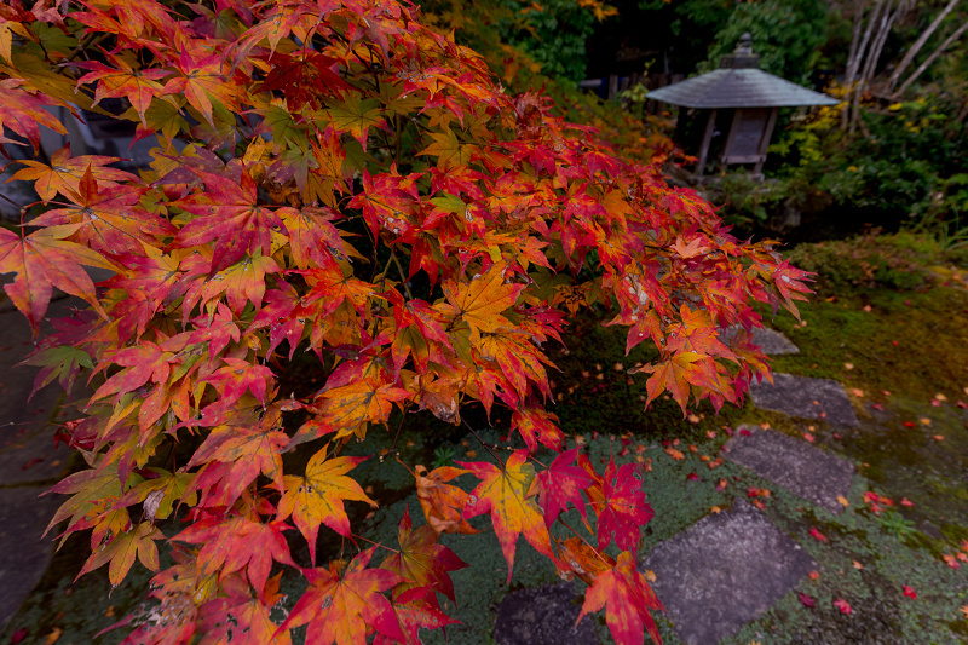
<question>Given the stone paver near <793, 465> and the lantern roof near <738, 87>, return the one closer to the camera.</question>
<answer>The stone paver, it seems.</answer>
